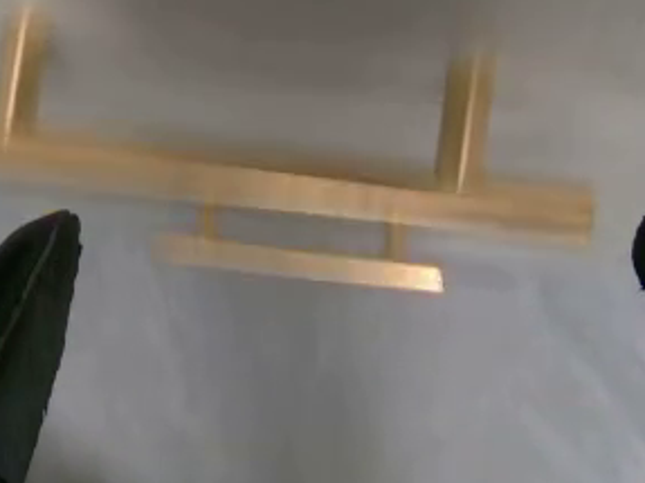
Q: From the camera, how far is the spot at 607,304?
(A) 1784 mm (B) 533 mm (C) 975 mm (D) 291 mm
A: B
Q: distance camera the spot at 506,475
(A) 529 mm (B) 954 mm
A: A
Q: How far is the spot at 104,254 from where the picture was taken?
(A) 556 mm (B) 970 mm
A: A
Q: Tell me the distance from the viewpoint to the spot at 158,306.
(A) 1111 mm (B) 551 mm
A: B
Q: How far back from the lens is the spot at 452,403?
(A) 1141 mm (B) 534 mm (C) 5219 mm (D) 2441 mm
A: B
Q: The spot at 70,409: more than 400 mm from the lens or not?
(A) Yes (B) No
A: A
